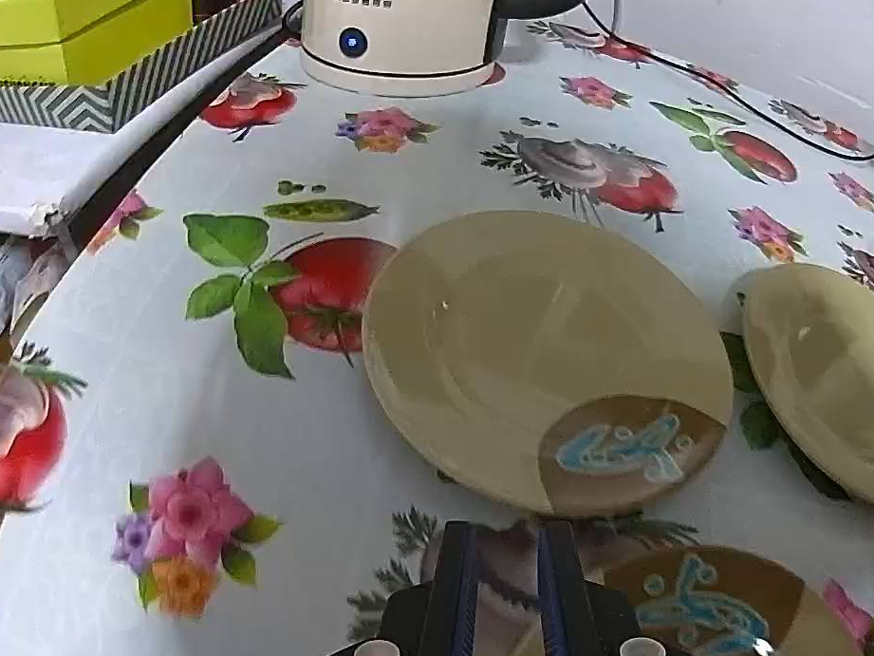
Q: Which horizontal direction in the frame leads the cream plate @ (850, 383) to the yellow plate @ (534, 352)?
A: left
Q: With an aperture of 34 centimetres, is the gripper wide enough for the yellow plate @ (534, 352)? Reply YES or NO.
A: YES
